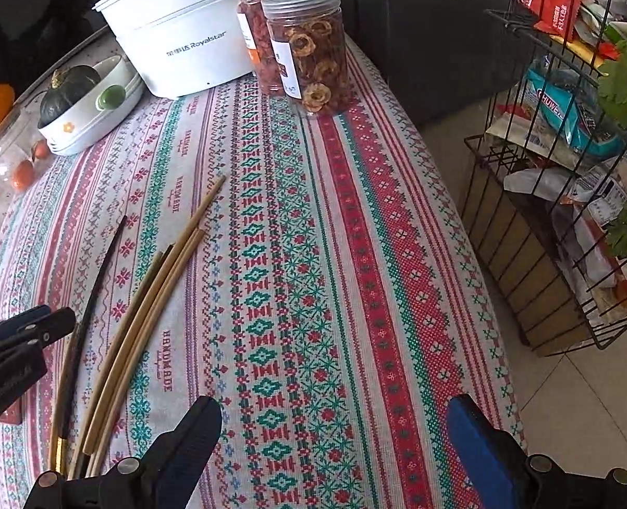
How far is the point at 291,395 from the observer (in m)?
0.159

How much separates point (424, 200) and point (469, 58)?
59.0 cm

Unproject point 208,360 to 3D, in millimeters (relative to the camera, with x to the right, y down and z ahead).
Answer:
(-64, 61, 177)

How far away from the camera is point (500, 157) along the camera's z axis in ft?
1.069

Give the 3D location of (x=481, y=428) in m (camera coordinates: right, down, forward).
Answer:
(0.050, 0.050, 0.076)

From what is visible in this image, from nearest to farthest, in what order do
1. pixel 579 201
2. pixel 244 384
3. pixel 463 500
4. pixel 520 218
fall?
pixel 463 500, pixel 244 384, pixel 579 201, pixel 520 218

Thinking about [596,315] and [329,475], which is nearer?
[329,475]

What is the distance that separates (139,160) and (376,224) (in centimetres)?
25.4

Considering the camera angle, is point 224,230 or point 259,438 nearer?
point 259,438

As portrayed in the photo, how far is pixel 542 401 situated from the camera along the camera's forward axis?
0.376 metres

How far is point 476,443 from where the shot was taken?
74 mm

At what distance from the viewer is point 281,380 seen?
0.164 metres

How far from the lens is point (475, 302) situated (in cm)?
16.7

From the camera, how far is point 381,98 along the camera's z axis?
274 millimetres

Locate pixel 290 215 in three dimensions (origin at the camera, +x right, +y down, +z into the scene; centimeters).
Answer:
(-1.6, -2.7, 21.9)

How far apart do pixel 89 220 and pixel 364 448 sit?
316 millimetres

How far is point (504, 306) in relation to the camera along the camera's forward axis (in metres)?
0.436

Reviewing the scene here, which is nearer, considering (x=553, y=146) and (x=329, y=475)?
(x=329, y=475)

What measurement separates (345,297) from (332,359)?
0.036 metres

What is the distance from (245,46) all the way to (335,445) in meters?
0.359

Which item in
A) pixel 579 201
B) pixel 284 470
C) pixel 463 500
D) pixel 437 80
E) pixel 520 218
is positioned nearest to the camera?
pixel 463 500

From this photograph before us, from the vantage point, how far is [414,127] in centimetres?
25.6
